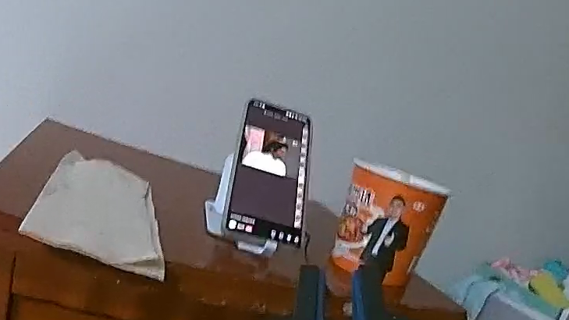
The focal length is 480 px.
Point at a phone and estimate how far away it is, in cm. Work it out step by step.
Position in the image: (272, 178)
Edges: (233, 167), (307, 176)
Apparent span = sqrt((307 - 233)^2 + (176 - 167)^2) = 75 px
Physical span ≈ 7.3 cm
Depth = focal length * physical span / apparent span = 480 * 7.3 / 75 = 46.7 cm
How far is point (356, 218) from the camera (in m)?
0.482
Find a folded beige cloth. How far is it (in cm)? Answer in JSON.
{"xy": [98, 216], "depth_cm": 33.7}
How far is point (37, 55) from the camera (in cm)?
59.9
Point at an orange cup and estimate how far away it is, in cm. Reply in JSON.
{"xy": [388, 235], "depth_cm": 46.7}
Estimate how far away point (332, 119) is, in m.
0.803
